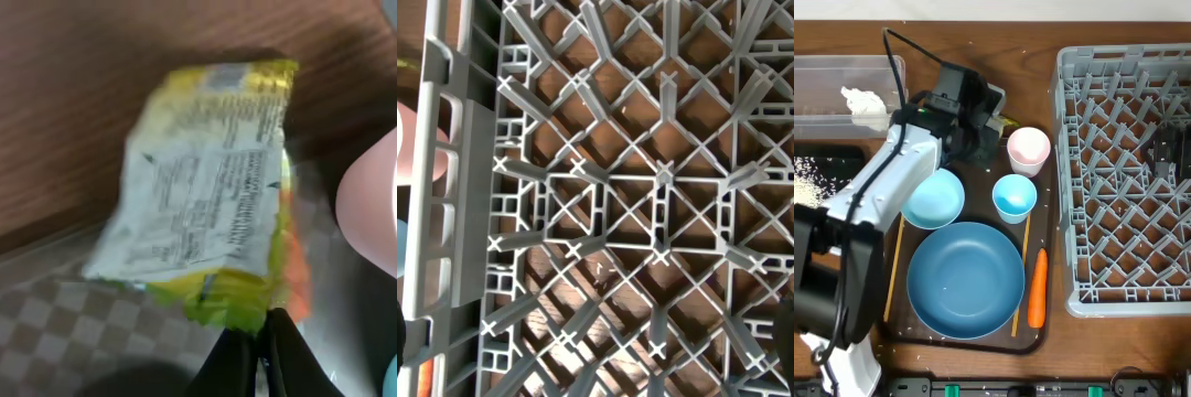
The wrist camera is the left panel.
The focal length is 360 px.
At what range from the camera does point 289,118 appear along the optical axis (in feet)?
0.584

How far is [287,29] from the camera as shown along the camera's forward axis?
181 mm

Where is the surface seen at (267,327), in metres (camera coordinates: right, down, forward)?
(0.016, 0.030, 0.080)

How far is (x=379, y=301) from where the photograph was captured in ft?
0.551

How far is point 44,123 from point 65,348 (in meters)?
0.107

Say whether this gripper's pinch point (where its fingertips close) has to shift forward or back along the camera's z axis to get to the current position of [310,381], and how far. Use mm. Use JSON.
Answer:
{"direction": "back", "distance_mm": 38}

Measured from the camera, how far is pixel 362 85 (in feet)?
0.578

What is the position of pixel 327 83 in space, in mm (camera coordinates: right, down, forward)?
(67, -60, 178)

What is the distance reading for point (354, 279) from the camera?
169 millimetres

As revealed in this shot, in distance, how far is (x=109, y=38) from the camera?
187 mm

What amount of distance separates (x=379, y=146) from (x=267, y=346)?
8.2cm

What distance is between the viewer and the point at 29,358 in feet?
0.584

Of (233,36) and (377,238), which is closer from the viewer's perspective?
(377,238)

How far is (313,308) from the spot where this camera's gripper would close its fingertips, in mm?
89

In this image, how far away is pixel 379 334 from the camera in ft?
0.549

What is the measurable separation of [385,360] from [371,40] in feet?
0.547

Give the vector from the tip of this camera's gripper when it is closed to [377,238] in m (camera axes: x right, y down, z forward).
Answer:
(0.042, -0.021, 0.014)

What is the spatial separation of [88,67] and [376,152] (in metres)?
0.143

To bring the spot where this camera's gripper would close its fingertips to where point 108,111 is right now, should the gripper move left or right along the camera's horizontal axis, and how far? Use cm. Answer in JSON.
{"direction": "left", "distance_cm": 5.9}

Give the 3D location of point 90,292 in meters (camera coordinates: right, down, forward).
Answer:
(-0.050, 0.044, 0.178)

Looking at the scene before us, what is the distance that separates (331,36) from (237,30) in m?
0.049

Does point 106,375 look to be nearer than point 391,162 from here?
No

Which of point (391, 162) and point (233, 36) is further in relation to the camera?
point (233, 36)

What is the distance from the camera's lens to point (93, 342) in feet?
0.579

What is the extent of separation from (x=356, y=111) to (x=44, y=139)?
156 mm
